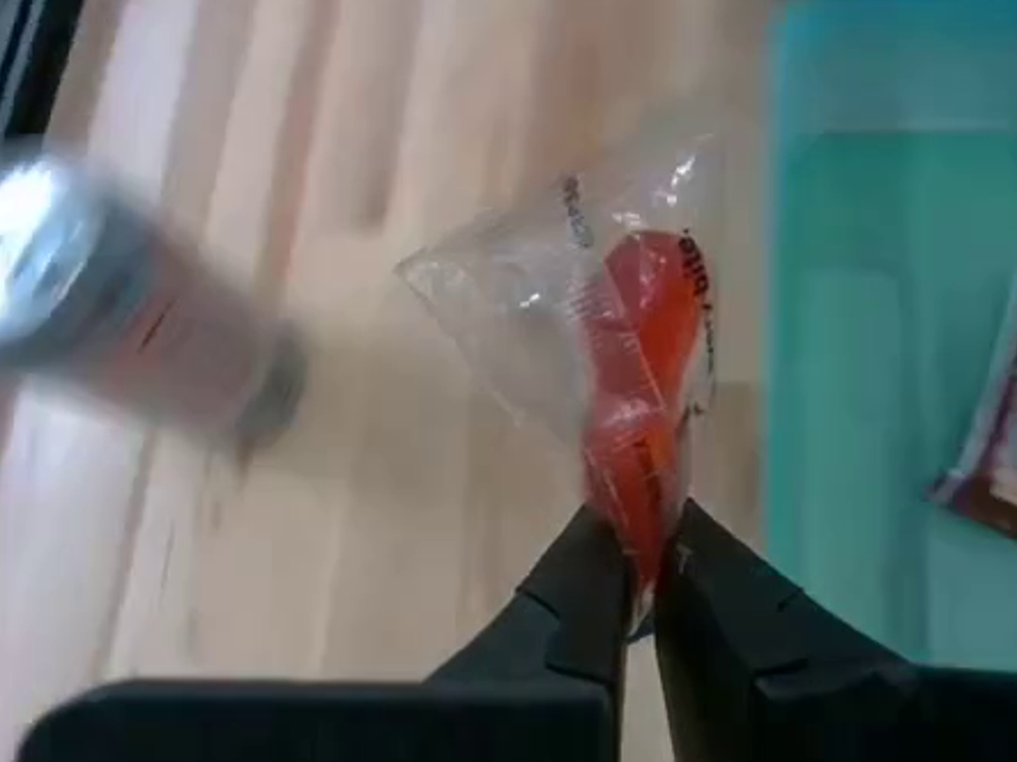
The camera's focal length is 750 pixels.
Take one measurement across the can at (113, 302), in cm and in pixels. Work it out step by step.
Actual span ≈ 5.4 cm
Endpoints: (85, 387), (143, 212)
Span in pixels = √((143 − 85)² + (387 − 212)²) = 184 px
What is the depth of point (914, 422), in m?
0.282
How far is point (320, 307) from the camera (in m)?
0.323
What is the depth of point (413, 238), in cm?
32.6
